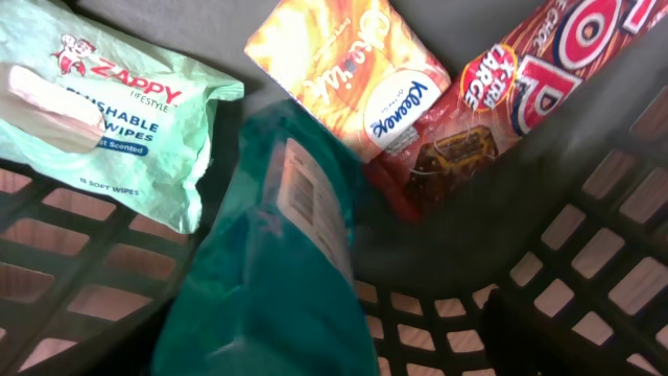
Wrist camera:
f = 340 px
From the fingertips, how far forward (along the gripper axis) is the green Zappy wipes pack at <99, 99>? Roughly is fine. 6 cm.
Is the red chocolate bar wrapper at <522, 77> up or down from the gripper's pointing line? Up.
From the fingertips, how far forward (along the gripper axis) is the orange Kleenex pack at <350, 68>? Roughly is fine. 8 cm.
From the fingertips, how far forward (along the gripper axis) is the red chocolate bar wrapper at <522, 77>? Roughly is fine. 10 cm.
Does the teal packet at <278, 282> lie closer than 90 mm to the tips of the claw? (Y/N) Y.
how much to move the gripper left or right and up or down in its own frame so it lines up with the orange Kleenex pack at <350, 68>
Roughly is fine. Right by 1 cm, up by 5 cm.
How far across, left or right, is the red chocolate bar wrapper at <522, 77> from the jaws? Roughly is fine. Right by 9 cm.
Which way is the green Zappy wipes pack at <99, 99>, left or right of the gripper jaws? Left.
